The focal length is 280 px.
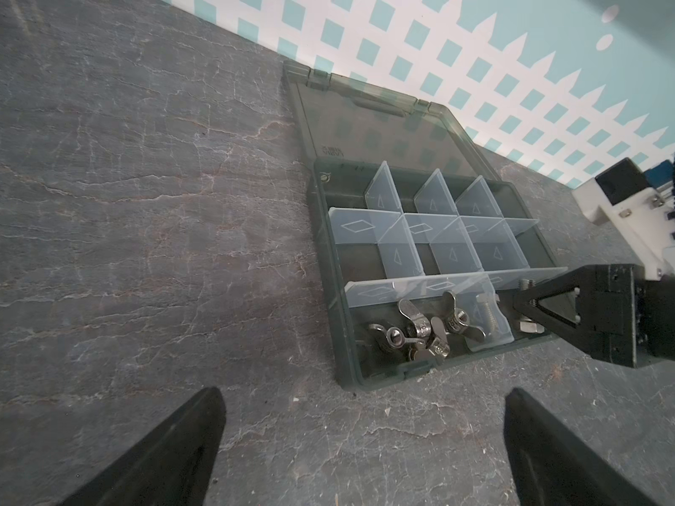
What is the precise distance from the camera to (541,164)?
22.62 inches

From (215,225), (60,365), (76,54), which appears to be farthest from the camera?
(76,54)

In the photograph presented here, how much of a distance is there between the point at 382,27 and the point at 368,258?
0.35 m

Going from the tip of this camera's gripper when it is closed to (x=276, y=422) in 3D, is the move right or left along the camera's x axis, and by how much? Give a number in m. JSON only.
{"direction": "left", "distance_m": 0.049}

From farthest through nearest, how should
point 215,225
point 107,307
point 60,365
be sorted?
1. point 215,225
2. point 107,307
3. point 60,365

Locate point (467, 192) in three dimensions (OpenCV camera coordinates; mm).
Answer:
(176, -77, 365)

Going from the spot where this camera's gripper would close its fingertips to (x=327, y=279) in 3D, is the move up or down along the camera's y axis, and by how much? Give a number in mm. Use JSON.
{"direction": "up", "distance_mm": 27}

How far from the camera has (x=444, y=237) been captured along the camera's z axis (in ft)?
1.00

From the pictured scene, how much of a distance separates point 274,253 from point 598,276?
26.9 centimetres

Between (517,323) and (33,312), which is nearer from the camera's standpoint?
(33,312)

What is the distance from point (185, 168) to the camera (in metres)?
0.28

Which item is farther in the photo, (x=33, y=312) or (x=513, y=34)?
(x=513, y=34)

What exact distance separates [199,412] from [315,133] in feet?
1.07

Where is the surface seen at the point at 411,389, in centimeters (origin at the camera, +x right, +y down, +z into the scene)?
(6.6, 11.3, 24.9)

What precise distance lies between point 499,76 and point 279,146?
0.40 meters

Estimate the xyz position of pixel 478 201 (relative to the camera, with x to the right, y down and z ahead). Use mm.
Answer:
(186, -63, 355)

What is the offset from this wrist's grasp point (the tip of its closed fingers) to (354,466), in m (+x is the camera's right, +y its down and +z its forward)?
(0.006, 0.097, 0.115)

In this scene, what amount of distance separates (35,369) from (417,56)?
0.54m

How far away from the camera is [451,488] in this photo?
0.730 ft

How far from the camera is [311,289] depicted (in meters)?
0.26

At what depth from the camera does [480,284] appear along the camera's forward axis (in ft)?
0.86

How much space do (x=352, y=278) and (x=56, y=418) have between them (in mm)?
212

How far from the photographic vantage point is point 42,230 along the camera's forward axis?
218mm

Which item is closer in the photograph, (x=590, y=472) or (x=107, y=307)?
(x=590, y=472)

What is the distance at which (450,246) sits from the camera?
0.30 m

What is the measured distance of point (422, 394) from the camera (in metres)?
0.25

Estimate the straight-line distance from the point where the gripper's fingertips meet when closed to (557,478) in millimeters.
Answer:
55
